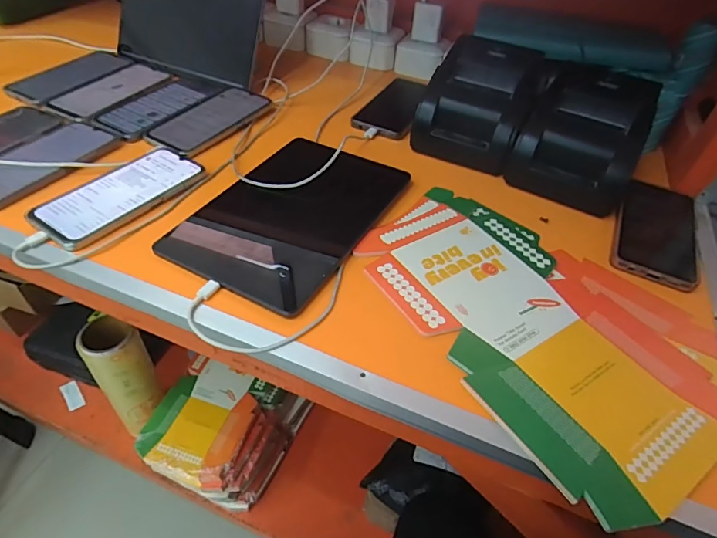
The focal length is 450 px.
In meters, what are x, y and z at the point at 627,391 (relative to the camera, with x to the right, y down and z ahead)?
(0.210, 0.096, 0.350)

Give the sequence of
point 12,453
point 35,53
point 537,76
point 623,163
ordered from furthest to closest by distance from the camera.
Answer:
1. point 12,453
2. point 35,53
3. point 537,76
4. point 623,163

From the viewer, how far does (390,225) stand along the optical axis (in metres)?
0.483

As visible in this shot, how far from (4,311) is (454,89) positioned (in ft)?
3.757

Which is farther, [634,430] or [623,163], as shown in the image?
[623,163]

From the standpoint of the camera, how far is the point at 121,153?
1.786 ft

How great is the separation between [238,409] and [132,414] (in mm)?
221

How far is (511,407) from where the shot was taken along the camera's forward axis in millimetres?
331

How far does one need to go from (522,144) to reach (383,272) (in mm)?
249

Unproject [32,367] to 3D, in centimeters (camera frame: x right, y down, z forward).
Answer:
(-77.9, 23.7, 106.0)

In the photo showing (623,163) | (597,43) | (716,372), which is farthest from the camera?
(597,43)

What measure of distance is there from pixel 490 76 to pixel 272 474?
2.732 feet

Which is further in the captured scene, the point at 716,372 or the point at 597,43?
the point at 597,43

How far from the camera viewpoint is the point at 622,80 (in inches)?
21.72

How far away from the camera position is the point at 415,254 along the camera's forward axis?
17.58 inches

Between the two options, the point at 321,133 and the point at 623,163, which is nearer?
the point at 623,163

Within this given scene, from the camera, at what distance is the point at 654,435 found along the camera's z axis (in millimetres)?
326

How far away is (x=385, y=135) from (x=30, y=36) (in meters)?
0.684

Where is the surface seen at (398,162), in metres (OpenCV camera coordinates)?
(0.051, -0.136, 0.573)

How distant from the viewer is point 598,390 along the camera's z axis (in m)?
0.348

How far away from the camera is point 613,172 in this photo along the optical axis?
495 mm

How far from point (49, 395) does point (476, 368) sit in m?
1.082

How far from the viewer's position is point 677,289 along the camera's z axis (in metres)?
0.445
